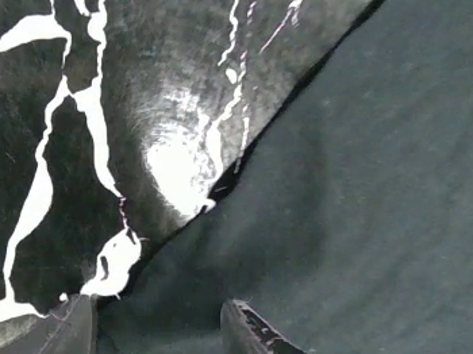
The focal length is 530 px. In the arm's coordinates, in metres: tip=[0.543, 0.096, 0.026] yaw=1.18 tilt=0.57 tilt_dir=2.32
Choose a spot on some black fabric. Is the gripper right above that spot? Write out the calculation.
Black fabric: pixel (406, 223)
Spot straight below the gripper: (150, 299)
Offset right in the picture ≈ 0.083 m
Offset up in the picture ≈ 0.018 m
Picture right, in the arm's axes = (cos(yaw), sin(yaw)) = (cos(1.18), sin(1.18)) = (0.381, 0.925)
Picture up, in the arm's axes = (-sin(yaw), cos(yaw)) = (-0.925, 0.381)
Move = offset right · picture right + offset up · picture up = 0.083 · (0.381, 0.925) + 0.018 · (-0.925, 0.381) = (0.015, 0.084) m
Goal = tip + move = (0.543, 0.096) + (0.015, 0.084) = (0.558, 0.180) m
Length of the move = √(0.015² + 0.084²) = 0.085 m
Lined up (within 0.02 m)? 0.085 ≥ 0.02, so no
